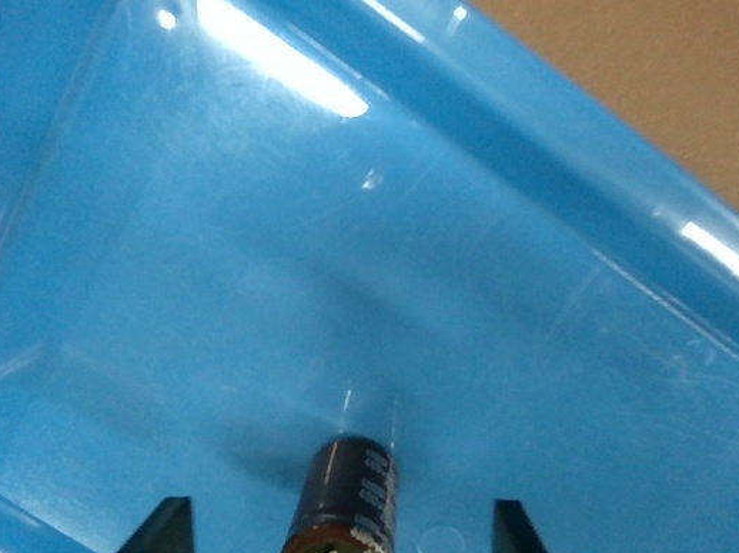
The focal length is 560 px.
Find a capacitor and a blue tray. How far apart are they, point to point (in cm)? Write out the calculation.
Capacitor: pixel (345, 519), depth ≈ 14.3 cm
Blue tray: pixel (345, 191), depth ≈ 15.8 cm
Difference in the image plane ≈ 8.9 cm
Depth difference = 15.8 - 14.3 = 1.5 cm
Straight-line distance = √(difference in the image plane² + depth difference²) = √(8.9² + 1.5²) = 9.0 cm
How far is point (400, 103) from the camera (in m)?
0.148
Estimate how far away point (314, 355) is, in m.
0.174
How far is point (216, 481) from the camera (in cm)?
19.1
